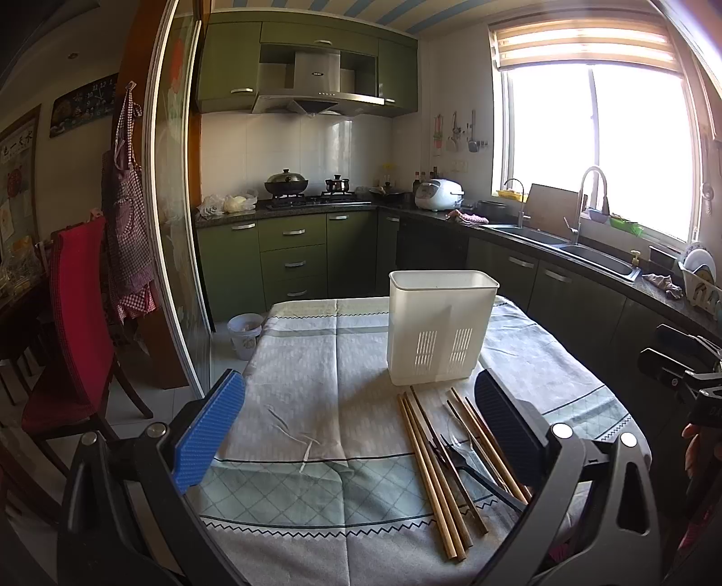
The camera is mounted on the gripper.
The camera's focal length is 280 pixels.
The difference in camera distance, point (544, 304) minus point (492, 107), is -0.5 m.
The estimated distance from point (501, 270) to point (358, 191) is 1.6 m.
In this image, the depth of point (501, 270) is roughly 1.1 m.
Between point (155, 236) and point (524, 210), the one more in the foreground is point (155, 236).
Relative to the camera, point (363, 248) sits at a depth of 2.0 m.
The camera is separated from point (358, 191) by 2.4 m.
